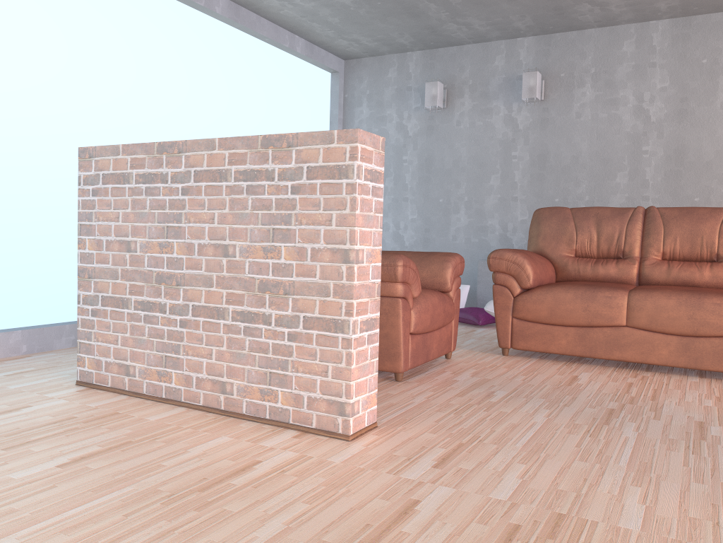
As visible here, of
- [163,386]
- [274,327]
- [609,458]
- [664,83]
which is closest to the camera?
[609,458]

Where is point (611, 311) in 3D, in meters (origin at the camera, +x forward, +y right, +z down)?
(3.50, 1.40, 0.22)

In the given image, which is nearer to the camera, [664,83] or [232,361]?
[232,361]

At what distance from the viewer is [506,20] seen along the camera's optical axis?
16.5ft

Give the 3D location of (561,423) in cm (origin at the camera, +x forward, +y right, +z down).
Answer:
(242, 77, 59)

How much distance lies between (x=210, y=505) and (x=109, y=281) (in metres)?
1.40

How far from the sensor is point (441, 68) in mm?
5788

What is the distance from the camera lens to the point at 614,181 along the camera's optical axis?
16.8 ft

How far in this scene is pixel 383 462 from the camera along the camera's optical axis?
1.94 meters

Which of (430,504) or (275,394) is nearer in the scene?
(430,504)

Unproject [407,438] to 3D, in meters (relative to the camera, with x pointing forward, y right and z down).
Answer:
(2.19, 0.16, 0.58)

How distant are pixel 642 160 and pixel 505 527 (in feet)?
13.9

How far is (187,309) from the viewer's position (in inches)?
97.5

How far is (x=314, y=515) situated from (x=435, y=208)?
4.53 meters

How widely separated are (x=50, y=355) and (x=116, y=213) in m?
1.25

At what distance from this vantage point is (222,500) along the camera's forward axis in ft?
5.34

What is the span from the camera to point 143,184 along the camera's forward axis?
2.57 metres

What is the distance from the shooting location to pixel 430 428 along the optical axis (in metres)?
2.31

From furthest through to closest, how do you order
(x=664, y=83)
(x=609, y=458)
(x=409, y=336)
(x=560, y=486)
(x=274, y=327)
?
1. (x=664, y=83)
2. (x=409, y=336)
3. (x=274, y=327)
4. (x=609, y=458)
5. (x=560, y=486)

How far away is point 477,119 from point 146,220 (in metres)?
3.81

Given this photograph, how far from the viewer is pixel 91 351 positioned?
2.76 meters

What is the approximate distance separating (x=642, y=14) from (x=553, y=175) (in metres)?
1.37

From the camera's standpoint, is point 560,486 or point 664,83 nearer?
point 560,486
